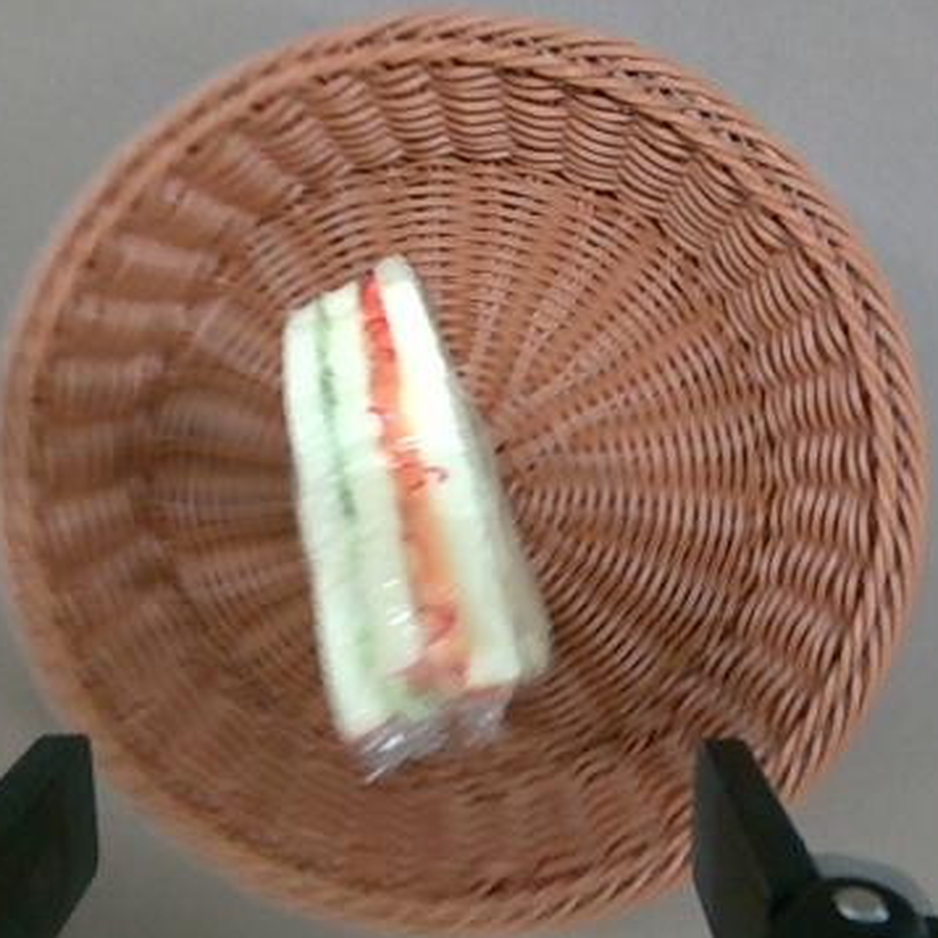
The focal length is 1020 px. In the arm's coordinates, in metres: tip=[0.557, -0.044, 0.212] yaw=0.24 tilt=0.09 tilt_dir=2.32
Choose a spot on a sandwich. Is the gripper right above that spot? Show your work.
Sandwich: pixel (405, 508)
Going straight down, the gripper lands at: (442, 605)
Gap right in the image ≈ -0.010 m
Gap up in the image ≈ 0.022 m
Image right, in the arm's axes = (cos(yaw), sin(yaw)) = (cos(0.24), sin(0.24)) = (0.971, 0.238)
Image up, in the arm's axes = (-sin(yaw), cos(yaw)) = (-0.238, 0.971)
Move = gap right × image right + gap up × image up = -0.010 × (0.971, 0.238) + 0.022 × (-0.238, 0.971) = (-0.015, 0.019) m
Target = tip + move = (0.557, -0.044) + (-0.015, 0.019) = (0.542, -0.025) m
Length of the move = √((-0.015)² + 0.019²) = 0.024 m
Lined up (within 0.02 m)? 0.024 ≥ 0.02, so no
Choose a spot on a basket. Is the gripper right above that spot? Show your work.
Basket: pixel (734, 311)
Going straight down, the gripper lands at: (442, 605)
Gap right in the image ≈ 0.093 m
Gap up in the image ≈ 0.074 m
Image right, in the arm's axes = (cos(yaw), sin(yaw)) = (cos(0.24), sin(0.24)) = (0.971, 0.238)
Image up, in the arm's axes = (-sin(yaw), cos(yaw)) = (-0.238, 0.971)
Move = gap right × image right + gap up × image up = 0.093 × (0.971, 0.238) + 0.074 × (-0.238, 0.971) = (0.073, 0.094) m
Target = tip + move = (0.557, -0.044) + (0.073, 0.094) = (0.630, 0.050) m
Length of the move = √(0.073² + 0.094²) = 0.119 m
Lined up (within 0.02 m)? 0.119 ≥ 0.02, so no
